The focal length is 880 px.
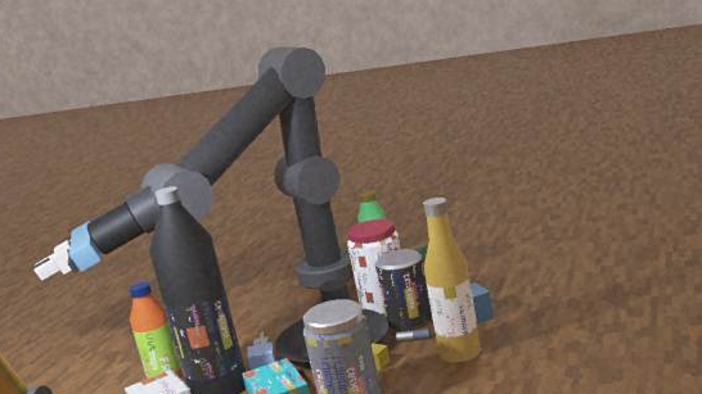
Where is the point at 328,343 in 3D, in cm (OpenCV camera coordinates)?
(-2.8, 18.7, 111.5)

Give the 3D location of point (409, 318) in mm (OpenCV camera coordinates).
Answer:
(90, 188, 1348)

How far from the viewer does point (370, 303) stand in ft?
4.670

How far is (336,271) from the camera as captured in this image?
1.579m

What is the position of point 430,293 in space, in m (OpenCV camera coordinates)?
(0.110, 0.134, 1.222)

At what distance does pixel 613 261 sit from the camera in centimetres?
146.2

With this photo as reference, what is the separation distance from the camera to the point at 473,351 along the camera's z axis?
123.4cm

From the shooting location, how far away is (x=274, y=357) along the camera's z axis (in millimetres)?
1322

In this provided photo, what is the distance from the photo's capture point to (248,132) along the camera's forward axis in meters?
1.434

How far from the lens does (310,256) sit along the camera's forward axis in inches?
62.94

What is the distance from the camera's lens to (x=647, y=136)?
2123mm

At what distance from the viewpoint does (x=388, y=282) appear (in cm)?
133.8
